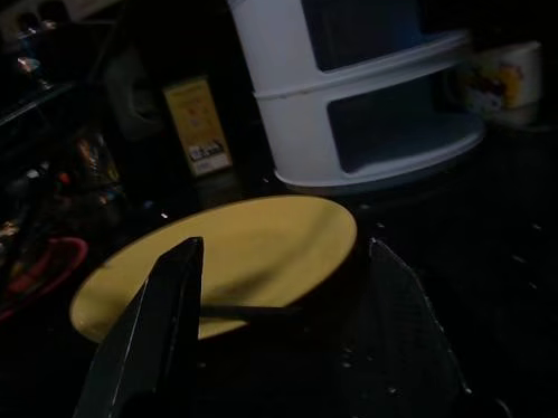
**Question:** Please identify which of the surface at (474, 87) and the surface at (325, 101) is nearest the camera. Answer in a sentence.
**Answer:** Between the surface at (325, 101) and the surface at (474, 87), the nearer to the camera turns out to be the surface at (325, 101).

**Question:** Tell me how far into the scene the surface at (92, 186) sits, measured from the camera. Give it in cm. Answer in a sentence.
**Answer:** From the look of it, the surface at (92, 186) is 59.7 centimeters from the camera.

**Question:** Let me check the distance from the surface at (474, 87) to the surface at (92, 186). Give it in cm. Answer in a sentence.
**Answer:** The surface at (92, 186) lies at a distance from the surface at (474, 87) of about 48.7 centimeters.

**Question:** please estimate depth for the surface at (65, 274)
Give it in cm. Answer in a sentence.
**Answer:** Relative to the camera, the surface at (65, 274) sits at a depth of 39.3 centimeters.

**Question:** How far away from the viewer does the surface at (306, 18) sit? Give it in cm. Answer in a sentence.
**Answer:** In this image, the depth of the surface at (306, 18) is roughly 38.9 centimeters.

**Question:** What's the distance from my viewpoint to the surface at (380, 172)? Give it in cm. Answer in a sentence.
**Answer:** Measured from the camera, the surface at (380, 172) is 42.8 centimeters away.

**Question:** Guess how far the surface at (296, 41) is from the lens. Give it in cm. Answer in a sentence.
**Answer:** The surface at (296, 41) lies at roughly 40.0 centimeters from the camera.

